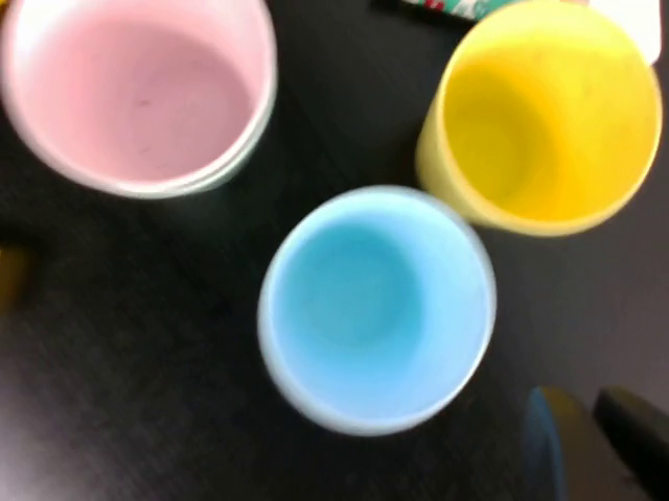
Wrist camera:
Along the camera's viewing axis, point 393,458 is 0.291 m out.
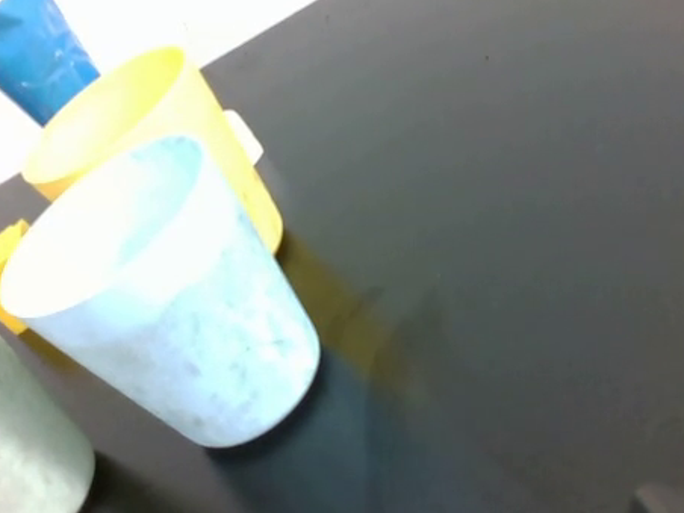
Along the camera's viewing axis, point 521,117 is 0.315 m out.
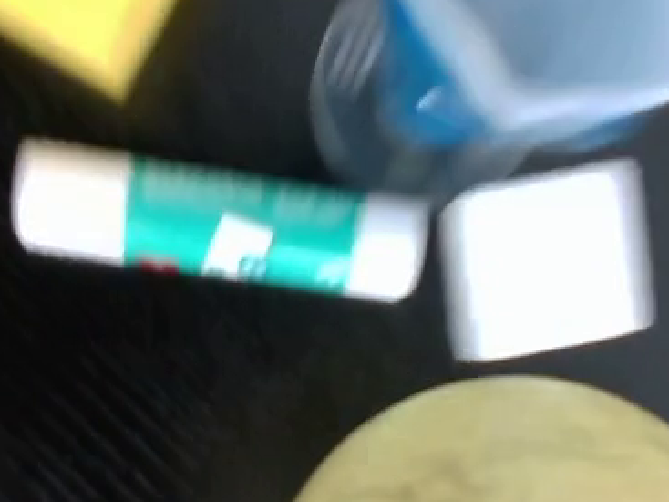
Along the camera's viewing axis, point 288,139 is 0.262 m out.
